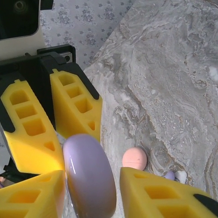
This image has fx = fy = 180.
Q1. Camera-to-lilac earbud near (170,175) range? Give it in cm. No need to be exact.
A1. 27 cm

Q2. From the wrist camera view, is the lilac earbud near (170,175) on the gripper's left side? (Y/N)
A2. N

